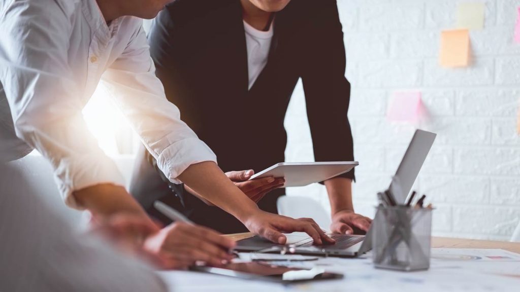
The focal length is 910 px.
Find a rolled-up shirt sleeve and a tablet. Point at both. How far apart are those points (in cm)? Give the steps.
Rolled-up shirt sleeve: pixel (153, 109), depth ≈ 179.0 cm
Tablet: pixel (268, 272), depth ≈ 129.7 cm
Gap in the image plane ≈ 33.6 cm
Depth gap = 179.0 - 129.7 = 49.3 cm
Total distance = √(gap in the image plane² + depth gap²) = √(33.6² + 49.3²) = 59.7 cm
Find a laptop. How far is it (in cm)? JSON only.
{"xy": [353, 240], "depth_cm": 168.7}
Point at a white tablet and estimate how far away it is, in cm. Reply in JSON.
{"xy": [306, 171], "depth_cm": 173.1}
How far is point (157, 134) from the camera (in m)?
1.793
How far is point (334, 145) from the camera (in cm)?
219.9
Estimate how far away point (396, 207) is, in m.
1.366
